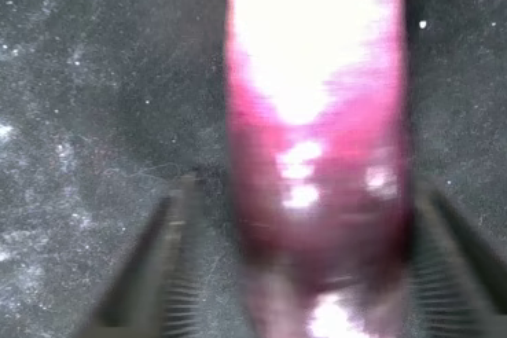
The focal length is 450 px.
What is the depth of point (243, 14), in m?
0.082
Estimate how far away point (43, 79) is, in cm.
10.4
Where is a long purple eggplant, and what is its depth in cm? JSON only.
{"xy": [316, 58], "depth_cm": 7.9}
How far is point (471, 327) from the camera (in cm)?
7.4
